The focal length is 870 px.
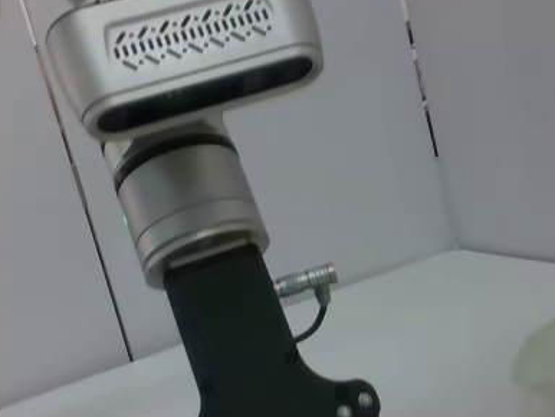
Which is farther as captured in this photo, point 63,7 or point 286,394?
point 63,7

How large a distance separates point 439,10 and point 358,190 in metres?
0.213

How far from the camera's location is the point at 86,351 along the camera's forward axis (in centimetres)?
90.3

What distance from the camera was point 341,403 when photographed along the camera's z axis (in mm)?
334

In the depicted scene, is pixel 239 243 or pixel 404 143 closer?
pixel 239 243

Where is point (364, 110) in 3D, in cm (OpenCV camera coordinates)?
(9.8, -11.1, 98.3)

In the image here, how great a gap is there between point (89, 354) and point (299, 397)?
0.613 metres

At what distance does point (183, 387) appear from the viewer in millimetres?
783

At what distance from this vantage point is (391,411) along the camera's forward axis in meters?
0.609

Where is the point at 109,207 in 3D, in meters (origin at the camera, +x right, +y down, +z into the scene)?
(-0.172, -0.001, 0.899)

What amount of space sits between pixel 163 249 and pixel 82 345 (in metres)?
0.594

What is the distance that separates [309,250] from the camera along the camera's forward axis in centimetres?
97.7

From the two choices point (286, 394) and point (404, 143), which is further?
point (404, 143)

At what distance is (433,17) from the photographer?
94.2 centimetres

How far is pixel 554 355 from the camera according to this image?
1.751 ft

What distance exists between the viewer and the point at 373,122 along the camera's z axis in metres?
0.988

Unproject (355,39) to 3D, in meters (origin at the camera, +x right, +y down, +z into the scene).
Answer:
(0.087, -0.187, 0.971)

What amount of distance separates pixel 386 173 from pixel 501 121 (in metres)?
0.161

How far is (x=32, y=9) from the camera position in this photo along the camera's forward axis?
0.855 meters

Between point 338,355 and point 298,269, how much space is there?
22.5 centimetres

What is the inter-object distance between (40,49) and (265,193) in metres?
0.271
